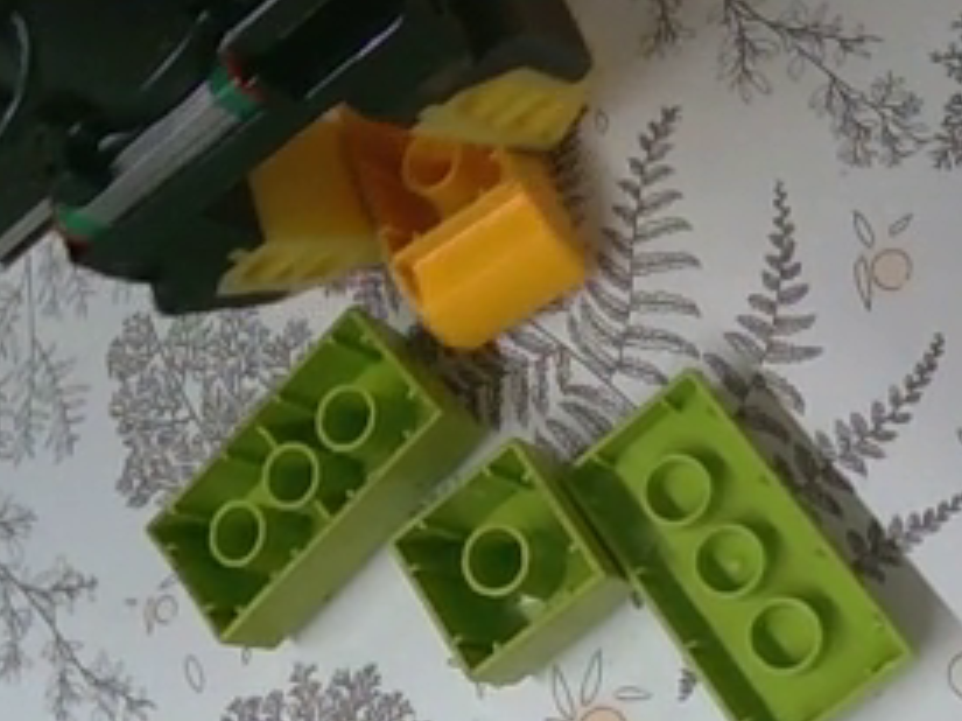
Scanning the image from left to right, is the green brick at pixel x=722, y=551 passed before the green lego at pixel x=334, y=463?
[a] no
[b] yes
a
Would rotating the camera to the left push the green brick at pixel x=722, y=551 further from the centre of view?
[a] no
[b] yes
b
